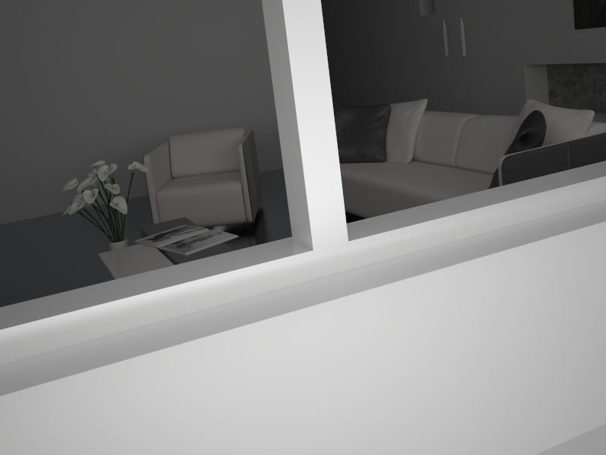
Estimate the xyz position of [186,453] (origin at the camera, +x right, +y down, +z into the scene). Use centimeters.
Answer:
(-28, 54, 170)

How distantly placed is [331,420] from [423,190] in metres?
2.44

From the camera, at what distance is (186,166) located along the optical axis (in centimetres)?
555

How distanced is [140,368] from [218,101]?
5.66 m

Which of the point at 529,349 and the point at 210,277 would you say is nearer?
the point at 210,277

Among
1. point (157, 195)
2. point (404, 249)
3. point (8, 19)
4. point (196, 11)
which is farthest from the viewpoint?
point (196, 11)

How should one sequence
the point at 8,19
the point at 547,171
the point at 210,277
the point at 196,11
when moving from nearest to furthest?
1. the point at 210,277
2. the point at 547,171
3. the point at 8,19
4. the point at 196,11

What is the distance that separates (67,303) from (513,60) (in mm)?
6072

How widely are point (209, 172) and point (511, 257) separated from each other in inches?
153

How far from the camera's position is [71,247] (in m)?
5.29

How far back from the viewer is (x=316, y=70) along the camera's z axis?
4.23ft

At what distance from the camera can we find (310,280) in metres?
1.38

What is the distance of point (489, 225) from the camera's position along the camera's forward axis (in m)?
1.53

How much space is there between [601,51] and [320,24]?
5.01m

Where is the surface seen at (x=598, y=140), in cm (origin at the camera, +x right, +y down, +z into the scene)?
(161, -47, 361)

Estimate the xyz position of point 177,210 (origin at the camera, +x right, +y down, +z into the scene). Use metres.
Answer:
(-0.94, -0.13, 5.07)

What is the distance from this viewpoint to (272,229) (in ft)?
16.7

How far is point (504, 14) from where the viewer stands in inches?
254

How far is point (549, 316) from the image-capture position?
209 centimetres

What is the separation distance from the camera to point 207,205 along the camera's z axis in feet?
16.6

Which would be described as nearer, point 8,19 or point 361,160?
point 361,160

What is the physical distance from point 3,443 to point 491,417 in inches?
52.5
